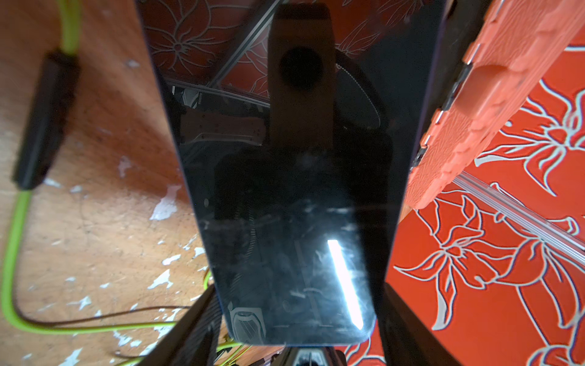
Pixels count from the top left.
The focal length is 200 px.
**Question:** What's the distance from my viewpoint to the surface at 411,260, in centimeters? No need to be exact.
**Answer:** ~65 cm.

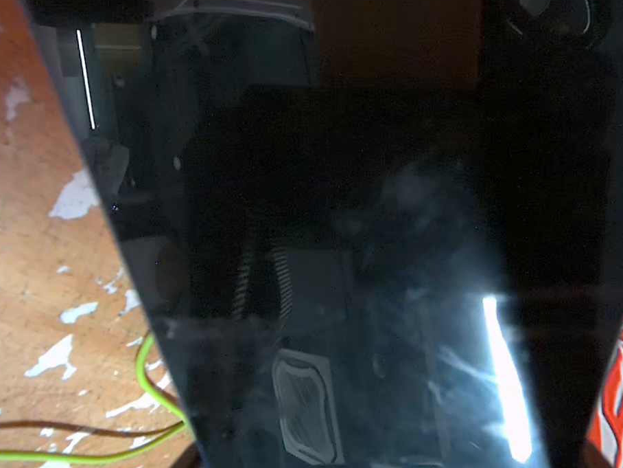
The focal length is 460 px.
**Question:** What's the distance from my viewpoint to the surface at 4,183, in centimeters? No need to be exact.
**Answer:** ~11 cm.

